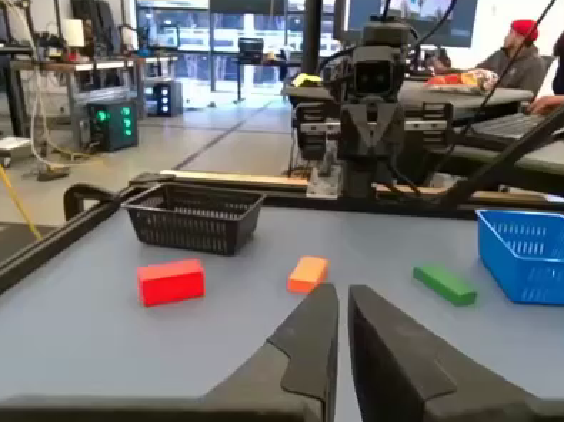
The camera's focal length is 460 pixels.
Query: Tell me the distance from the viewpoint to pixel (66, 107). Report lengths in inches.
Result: About 190.2 inches.
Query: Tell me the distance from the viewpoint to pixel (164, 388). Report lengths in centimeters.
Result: About 34.6 centimeters.
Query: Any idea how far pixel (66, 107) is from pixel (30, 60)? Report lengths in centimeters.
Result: About 89.4 centimeters.
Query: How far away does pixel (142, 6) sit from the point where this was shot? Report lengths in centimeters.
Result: About 467.8 centimeters.
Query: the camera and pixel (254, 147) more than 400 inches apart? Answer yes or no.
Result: No.
